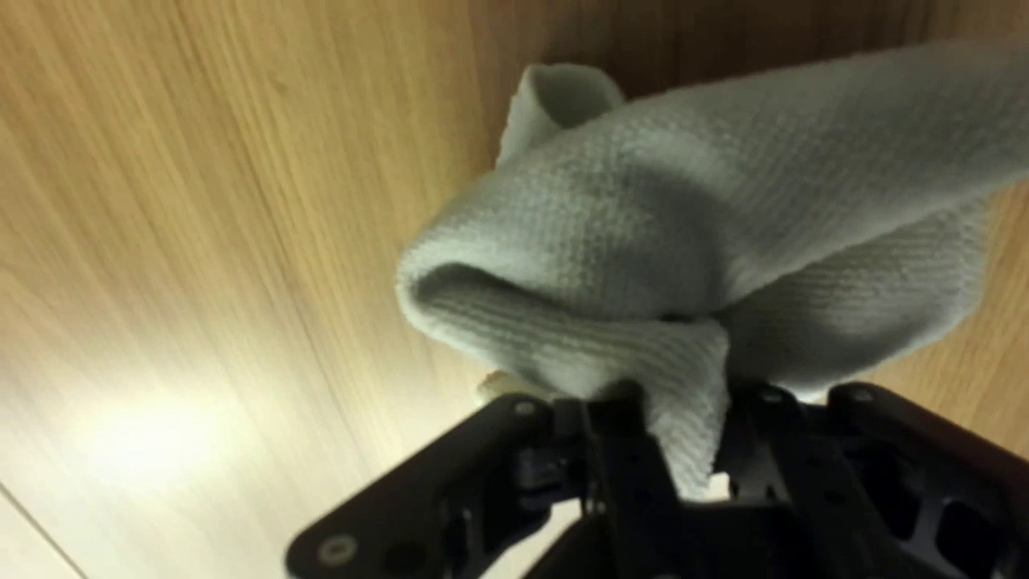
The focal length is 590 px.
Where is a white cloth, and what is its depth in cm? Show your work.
Location: (596, 233)
Endpoints: (397, 294), (984, 261)
Size in pixels = √((984 − 397)² + (294 − 261)²) = 588 px
Physical size ≈ 13.1 cm
Depth = focal length × physical size / size in pixels = 590 × 13.1 / 588 = 13.1 cm
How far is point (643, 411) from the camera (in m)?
0.123
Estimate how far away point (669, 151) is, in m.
0.114
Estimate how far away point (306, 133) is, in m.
0.174
